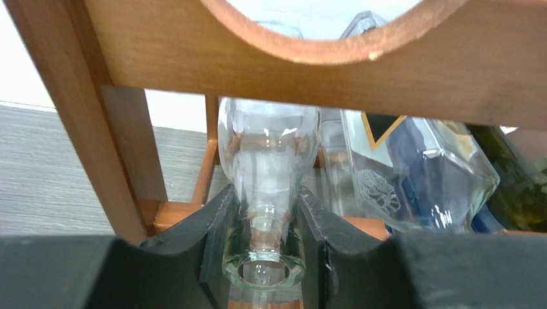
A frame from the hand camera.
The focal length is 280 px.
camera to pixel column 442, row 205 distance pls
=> roughly 0.150 m
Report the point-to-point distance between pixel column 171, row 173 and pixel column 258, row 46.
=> roughly 0.314 m
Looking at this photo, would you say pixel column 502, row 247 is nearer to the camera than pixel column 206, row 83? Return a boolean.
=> true
